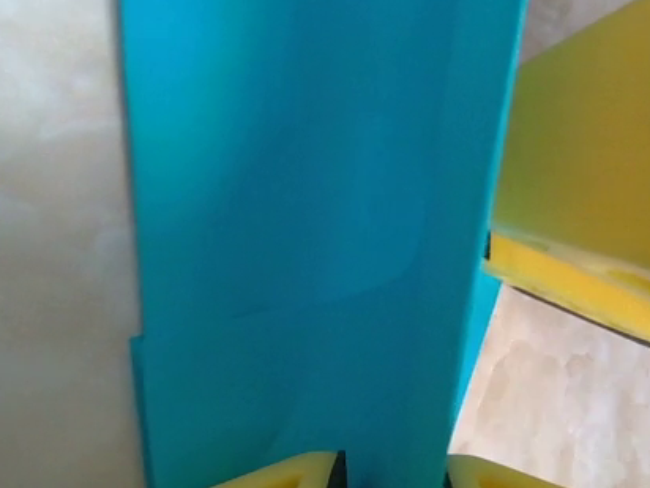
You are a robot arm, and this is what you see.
How much farther off is point x=496, y=397 than point x=410, y=411?
Options: 2.6 inches | 1.6 inches
Answer:
2.6 inches
distance from camera to point x=128, y=411?
Options: 1.6 inches | 3.3 inches
Answer:
3.3 inches
Please report the distance between the lens and point x=33, y=348.
Options: 3.0 inches | 6.1 inches
Answer:
3.0 inches
Can you tell how far point x=185, y=299 is from the camera?
Options: 0.8 inches | 3.5 inches | 1.3 inches | 2.1 inches
Answer:
3.5 inches
